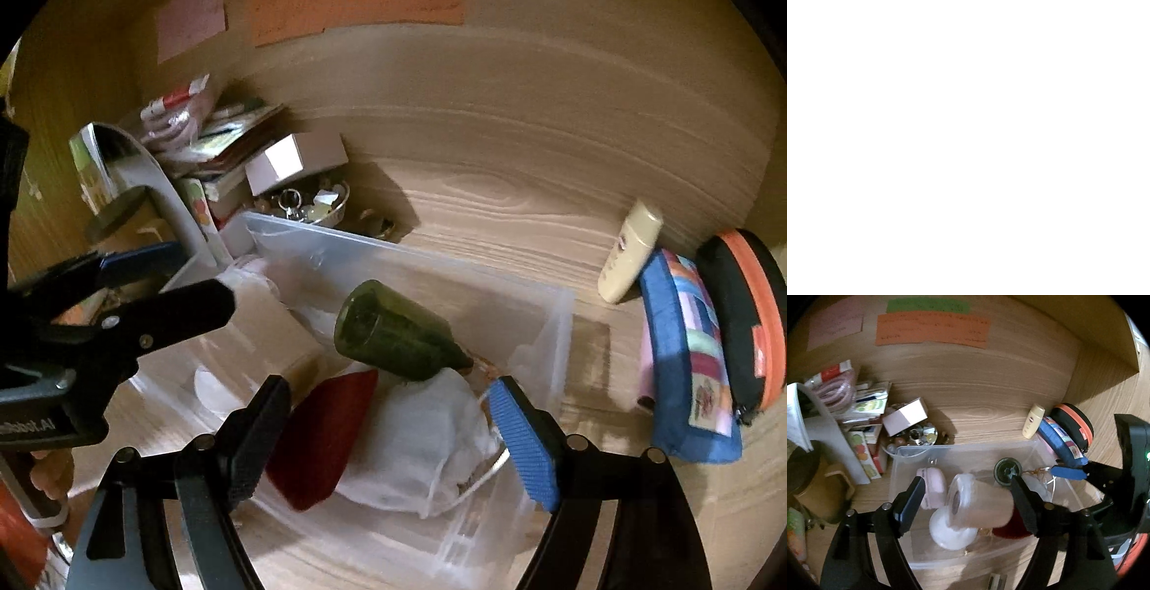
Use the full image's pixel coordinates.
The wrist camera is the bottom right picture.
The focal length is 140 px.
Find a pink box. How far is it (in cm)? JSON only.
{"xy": [905, 416], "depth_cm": 20.3}
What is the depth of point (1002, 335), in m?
0.217
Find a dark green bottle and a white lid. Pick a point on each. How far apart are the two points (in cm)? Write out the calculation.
Dark green bottle: at (1008, 472), depth ≈ 18.5 cm
White lid: at (950, 535), depth ≈ 14.7 cm
Gap across the image ≈ 10.9 cm
Depth gap = 18.5 − 14.7 = 3.8 cm
Straight-line distance = √(gap across the image² + depth gap²) = √(10.9² + 3.8²) = 11.5 cm
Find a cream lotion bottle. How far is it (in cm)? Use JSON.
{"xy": [1033, 424], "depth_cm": 35.5}
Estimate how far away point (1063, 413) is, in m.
0.329
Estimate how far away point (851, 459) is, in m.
0.157
